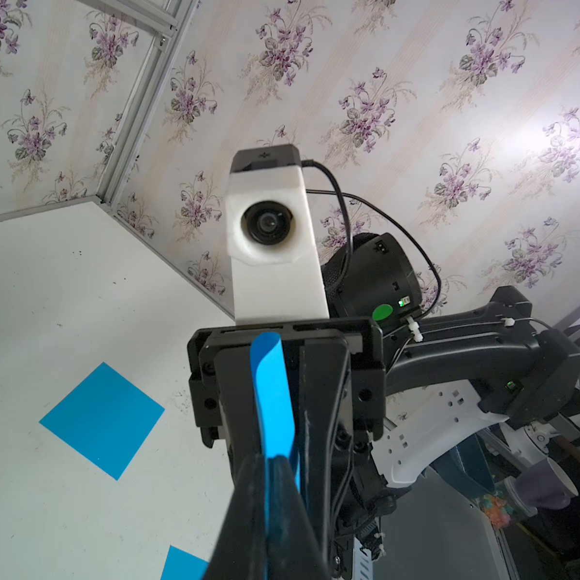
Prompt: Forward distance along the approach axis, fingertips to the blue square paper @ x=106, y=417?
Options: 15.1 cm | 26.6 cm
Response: 26.6 cm

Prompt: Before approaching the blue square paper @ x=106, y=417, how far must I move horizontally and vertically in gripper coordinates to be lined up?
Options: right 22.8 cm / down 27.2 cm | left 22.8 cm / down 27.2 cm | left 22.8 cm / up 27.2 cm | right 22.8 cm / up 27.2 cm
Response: left 22.8 cm / down 27.2 cm

